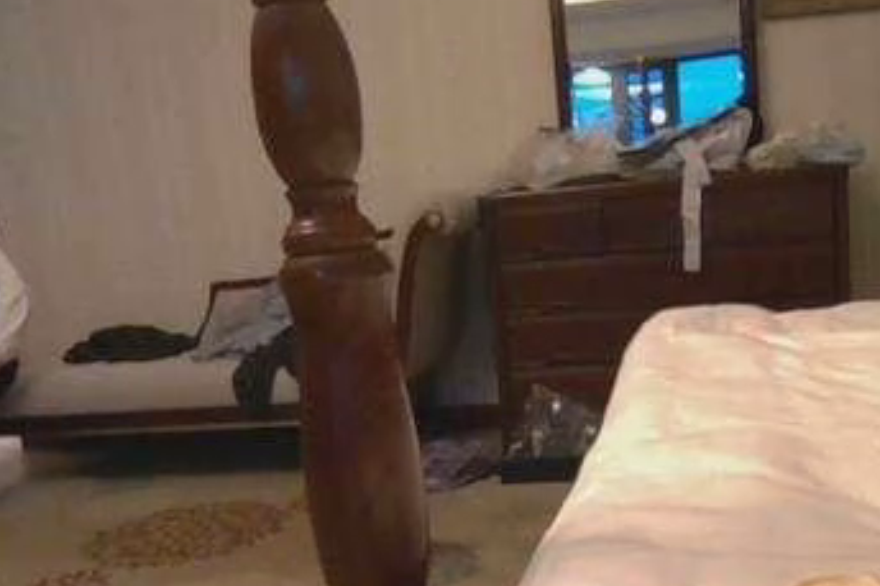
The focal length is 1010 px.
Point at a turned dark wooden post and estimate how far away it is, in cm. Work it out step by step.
Position in the image: (364, 482)
Edges: (283, 266), (380, 252)
Span in the image = √((380 - 283)² + (266 - 252)²) = 98 px
Real span ≈ 7.5 cm
Distance from the camera = focal length · real span / span in the image = 1010 · 7.5 / 98 = 77.3 cm
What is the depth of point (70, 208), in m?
4.116
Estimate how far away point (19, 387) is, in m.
3.550
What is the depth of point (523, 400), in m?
3.449
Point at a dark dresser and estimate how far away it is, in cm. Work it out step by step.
Position in the image: (581, 257)
Edges: (496, 319), (847, 281)
Span in the image = √((847 - 496)² + (319 - 281)²) = 353 px
Real span ≈ 114.4 cm
Distance from the camera = focal length · real span / span in the image = 1010 · 114.4 / 353 = 327.3 cm
